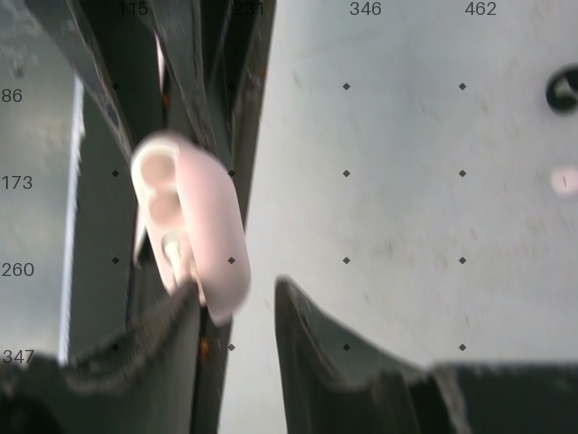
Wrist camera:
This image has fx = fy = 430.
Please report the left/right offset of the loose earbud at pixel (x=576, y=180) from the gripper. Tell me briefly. Approximately 8.1 in to the right.
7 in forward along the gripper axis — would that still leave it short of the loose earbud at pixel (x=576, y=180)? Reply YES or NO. NO
